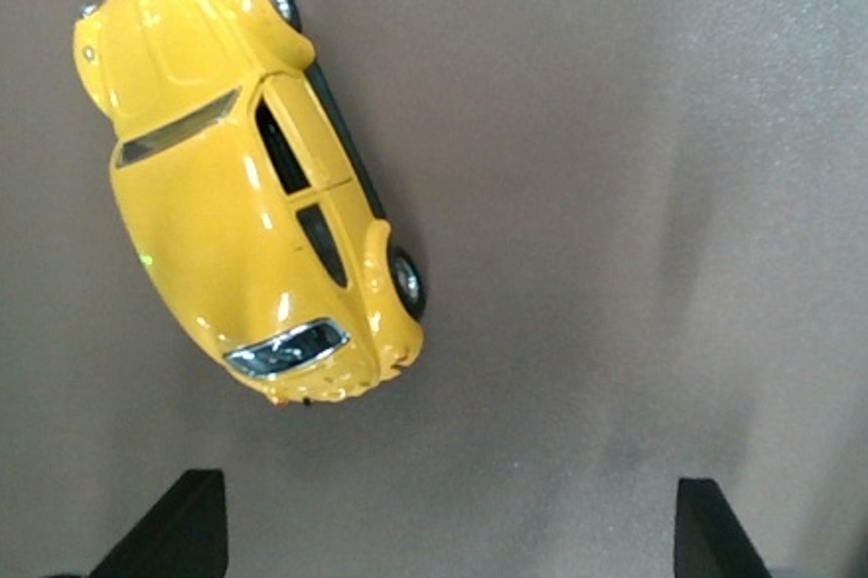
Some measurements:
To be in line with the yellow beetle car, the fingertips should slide 1.4 in left.
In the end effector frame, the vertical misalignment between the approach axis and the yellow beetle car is 2.5 in up.
